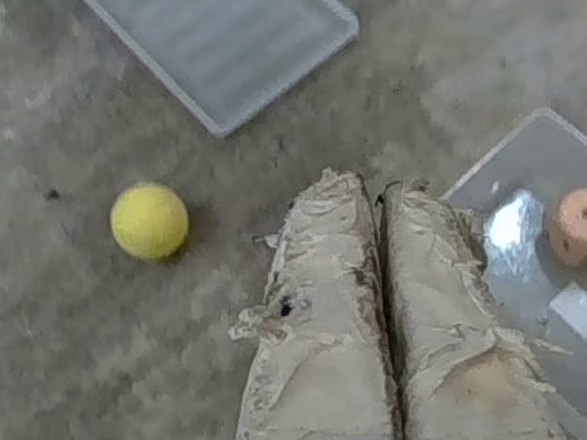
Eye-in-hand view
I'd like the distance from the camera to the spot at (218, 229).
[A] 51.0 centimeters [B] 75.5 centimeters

B

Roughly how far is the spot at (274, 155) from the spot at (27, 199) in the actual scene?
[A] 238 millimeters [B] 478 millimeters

A

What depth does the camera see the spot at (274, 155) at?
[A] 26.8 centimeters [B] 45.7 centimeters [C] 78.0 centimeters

C

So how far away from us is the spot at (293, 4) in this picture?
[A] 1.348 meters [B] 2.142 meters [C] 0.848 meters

C

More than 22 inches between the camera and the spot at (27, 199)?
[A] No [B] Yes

B

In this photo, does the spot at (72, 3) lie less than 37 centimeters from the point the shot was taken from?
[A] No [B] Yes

A

